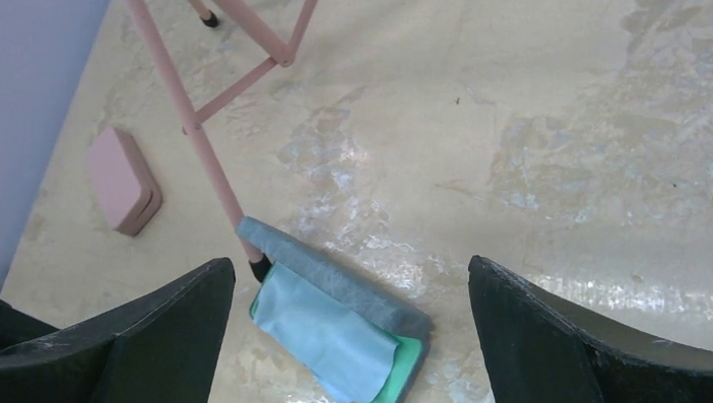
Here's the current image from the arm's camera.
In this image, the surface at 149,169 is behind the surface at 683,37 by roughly 25.1 centimetres.
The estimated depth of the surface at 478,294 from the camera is 13.8 centimetres.
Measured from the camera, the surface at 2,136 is 70.3 centimetres away.
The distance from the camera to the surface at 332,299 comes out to 37.0 centimetres.
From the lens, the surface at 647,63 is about 32.2 centimetres away.
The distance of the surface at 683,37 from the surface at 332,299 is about 32.7 centimetres.
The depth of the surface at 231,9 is 38.2 centimetres.
